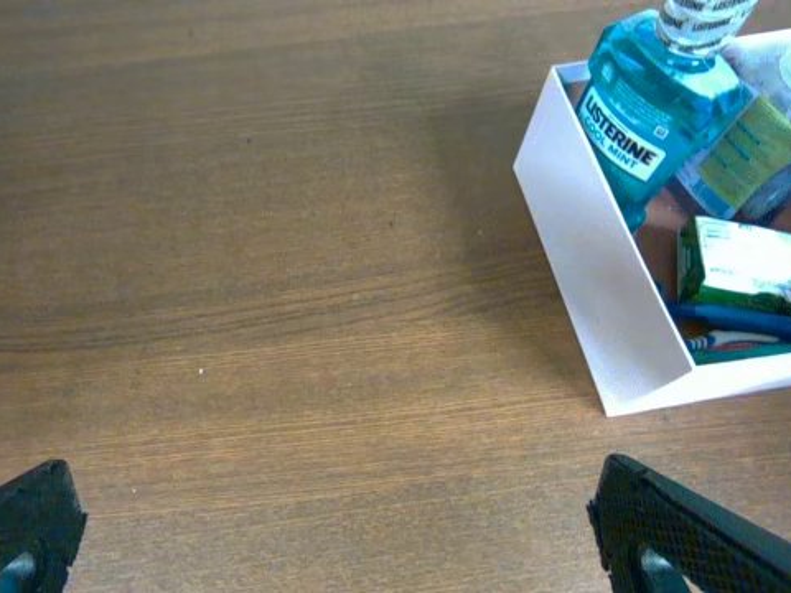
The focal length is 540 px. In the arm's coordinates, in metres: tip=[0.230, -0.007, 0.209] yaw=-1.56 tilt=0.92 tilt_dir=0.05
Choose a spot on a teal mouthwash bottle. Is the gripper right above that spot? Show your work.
Teal mouthwash bottle: at (666, 98)
Spot straight below the gripper: (358, 537)
Offset right in the picture: about 0.153 m
Offset up in the picture: about 0.189 m
Picture right, in the arm's axes = (cos(yaw), sin(yaw)) = (cos(-1.56), sin(-1.56)) = (0.011, -1.000)
Picture up, in the arm's axes = (-sin(yaw), cos(yaw)) = (1.000, 0.011)
Move = offset right * picture right + offset up * picture up = 0.153 * (0.011, -1.000) + 0.189 * (1.000, 0.011) = (0.191, -0.151) m
New position = tip + move = (0.230, -0.007) + (0.191, -0.151) = (0.421, -0.158) m
Length of the move = sqrt(0.191^2 + (-0.151)^2) = 0.243 m
Lined up (within 0.02 m)? 0.243 >= 0.02, so no
